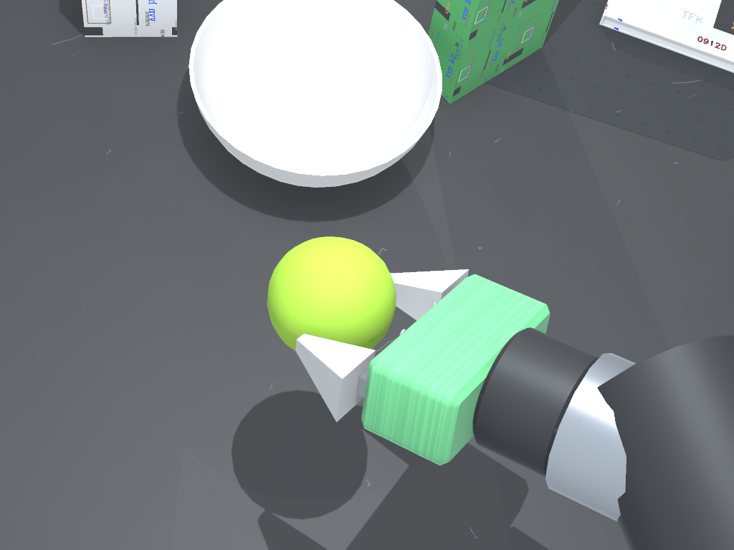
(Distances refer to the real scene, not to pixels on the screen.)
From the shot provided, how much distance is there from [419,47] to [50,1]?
28.7 cm

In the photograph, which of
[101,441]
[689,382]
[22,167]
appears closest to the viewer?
[689,382]

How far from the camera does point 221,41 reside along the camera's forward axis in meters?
0.97

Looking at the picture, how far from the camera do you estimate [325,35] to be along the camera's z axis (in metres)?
1.01

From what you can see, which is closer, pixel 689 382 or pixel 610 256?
pixel 689 382

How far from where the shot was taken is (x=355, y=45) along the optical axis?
1.01m

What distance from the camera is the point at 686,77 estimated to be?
1061mm

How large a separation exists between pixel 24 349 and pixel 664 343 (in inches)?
17.13

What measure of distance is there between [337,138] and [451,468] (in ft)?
0.87

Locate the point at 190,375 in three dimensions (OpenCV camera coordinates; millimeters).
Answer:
(-116, 66, 883)

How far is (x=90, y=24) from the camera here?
1.00 metres

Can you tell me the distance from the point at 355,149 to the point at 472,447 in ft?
0.79

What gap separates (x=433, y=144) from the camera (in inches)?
39.36

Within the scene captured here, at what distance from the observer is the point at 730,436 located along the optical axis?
611mm

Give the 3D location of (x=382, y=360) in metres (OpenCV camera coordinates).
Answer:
(0.008, 0.042, 0.665)

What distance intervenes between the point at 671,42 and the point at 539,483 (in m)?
0.40

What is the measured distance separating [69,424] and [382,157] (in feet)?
0.95

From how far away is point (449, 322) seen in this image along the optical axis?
0.70 m

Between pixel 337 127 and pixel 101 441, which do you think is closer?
pixel 101 441

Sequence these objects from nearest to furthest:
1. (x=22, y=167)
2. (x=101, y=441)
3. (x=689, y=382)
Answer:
(x=689, y=382) < (x=101, y=441) < (x=22, y=167)

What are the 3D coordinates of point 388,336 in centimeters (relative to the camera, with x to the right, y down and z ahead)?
(1.4, 4.2, 91.5)

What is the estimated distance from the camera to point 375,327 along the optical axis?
715 mm
